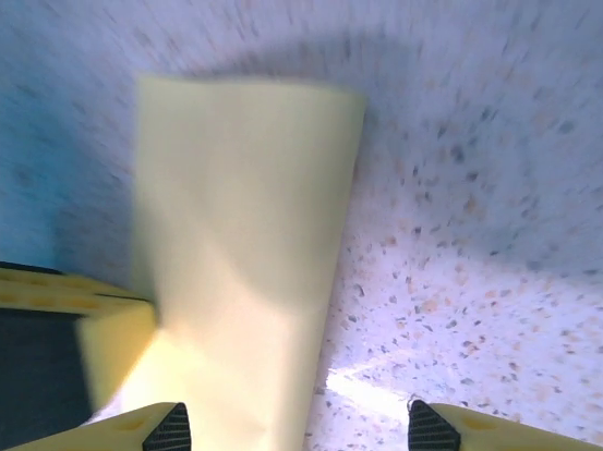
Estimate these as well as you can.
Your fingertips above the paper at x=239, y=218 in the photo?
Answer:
No.
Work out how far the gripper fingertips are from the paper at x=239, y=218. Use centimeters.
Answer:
7.9 centimeters.
